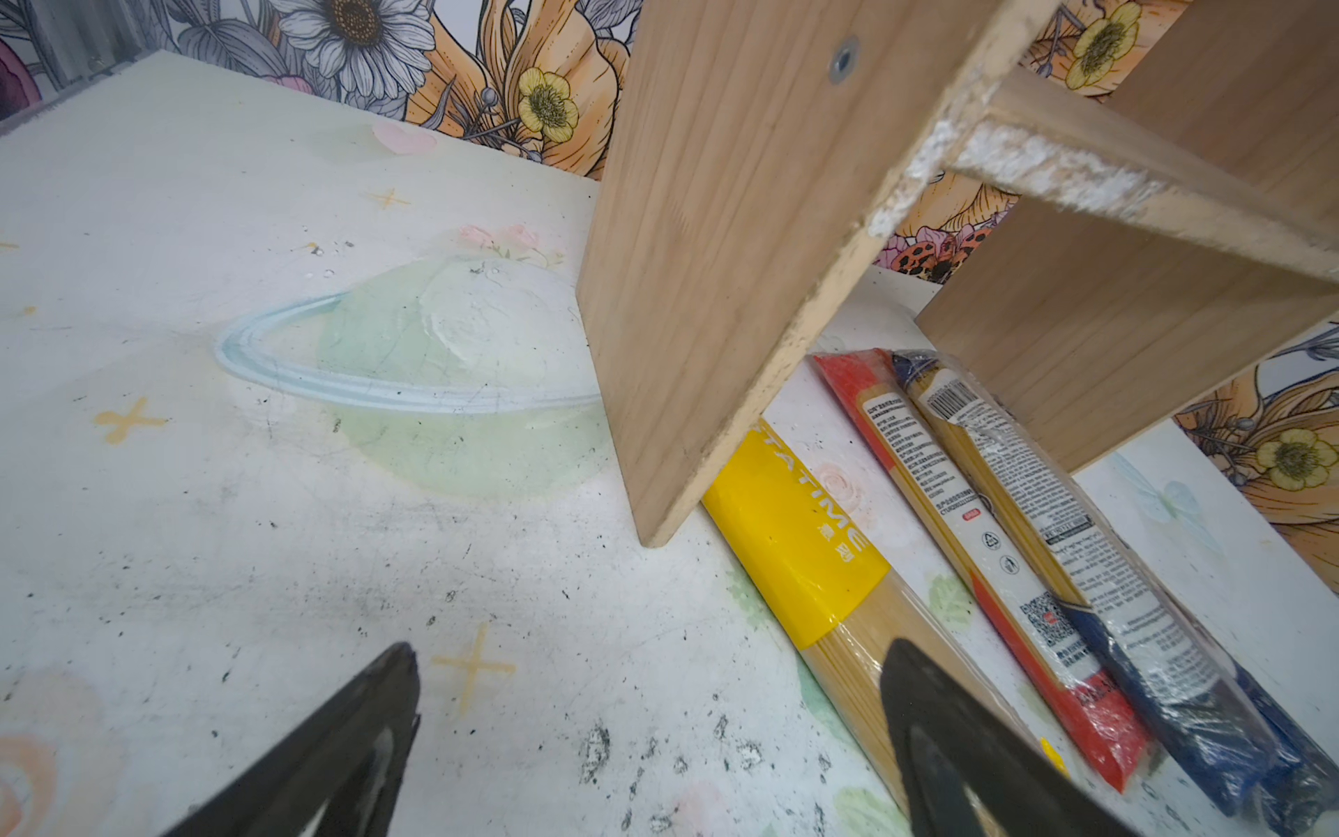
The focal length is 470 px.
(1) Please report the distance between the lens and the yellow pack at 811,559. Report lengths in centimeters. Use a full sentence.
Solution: From where the picture was taken, the yellow pack at 811,559 is about 24.3 cm away.
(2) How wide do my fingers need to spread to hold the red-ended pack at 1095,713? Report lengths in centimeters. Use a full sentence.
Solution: A grasp on the red-ended pack at 1095,713 requires a jaw opening of about 3.9 cm.
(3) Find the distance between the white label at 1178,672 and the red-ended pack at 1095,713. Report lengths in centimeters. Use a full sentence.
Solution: The distance separating the white label at 1178,672 and the red-ended pack at 1095,713 is roughly 4.7 cm.
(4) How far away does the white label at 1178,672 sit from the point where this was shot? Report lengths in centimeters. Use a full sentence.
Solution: The estimated depth of the white label at 1178,672 from the camera is 24.9 cm.
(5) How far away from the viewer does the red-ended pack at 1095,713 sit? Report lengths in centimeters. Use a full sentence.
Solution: Along the camera's viewing axis, the red-ended pack at 1095,713 is 25.3 cm out.
